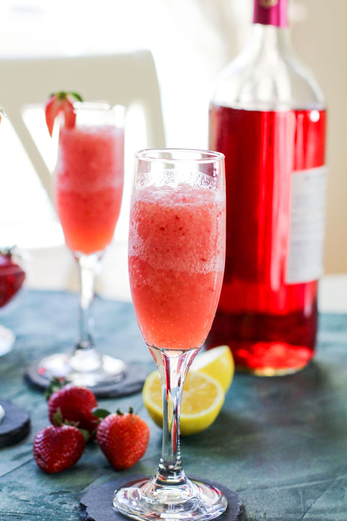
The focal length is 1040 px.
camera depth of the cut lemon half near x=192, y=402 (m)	0.703
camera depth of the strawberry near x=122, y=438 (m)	0.643
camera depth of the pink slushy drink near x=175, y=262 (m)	0.592
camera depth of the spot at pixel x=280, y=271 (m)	0.793
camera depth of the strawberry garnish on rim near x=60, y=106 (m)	0.755
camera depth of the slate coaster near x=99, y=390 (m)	0.755
